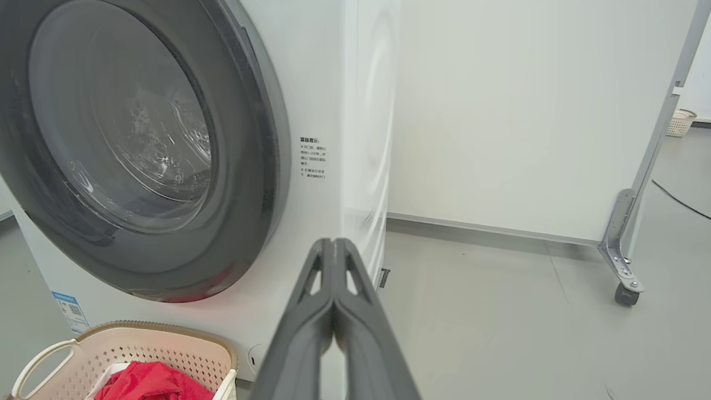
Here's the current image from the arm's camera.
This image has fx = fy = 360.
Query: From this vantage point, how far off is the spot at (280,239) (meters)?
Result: I'd say 0.429 meters.
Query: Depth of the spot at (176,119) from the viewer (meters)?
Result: 0.436 meters, roughly.
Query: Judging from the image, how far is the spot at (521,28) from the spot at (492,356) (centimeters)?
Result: 71.2 centimeters
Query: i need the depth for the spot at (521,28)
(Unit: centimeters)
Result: Roughly 86.2 centimeters from the viewpoint.
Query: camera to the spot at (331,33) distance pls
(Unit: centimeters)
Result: Estimated at 34.5 centimeters.
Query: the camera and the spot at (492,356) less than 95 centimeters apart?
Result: Yes.
